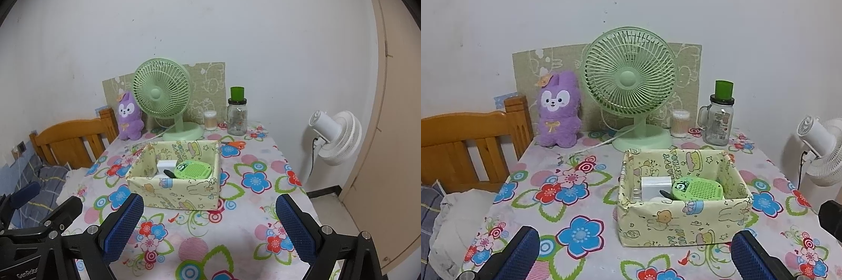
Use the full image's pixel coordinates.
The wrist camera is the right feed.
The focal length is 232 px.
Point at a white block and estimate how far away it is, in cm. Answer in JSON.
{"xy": [655, 185], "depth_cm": 42.0}
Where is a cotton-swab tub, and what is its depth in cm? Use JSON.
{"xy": [679, 123], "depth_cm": 69.2}
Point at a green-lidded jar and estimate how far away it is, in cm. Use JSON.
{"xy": [719, 122], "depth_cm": 62.5}
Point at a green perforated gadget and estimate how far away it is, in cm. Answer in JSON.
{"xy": [696, 189], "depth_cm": 40.0}
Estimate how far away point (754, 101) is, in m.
0.75
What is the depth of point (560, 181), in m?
0.52
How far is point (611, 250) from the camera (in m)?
0.35
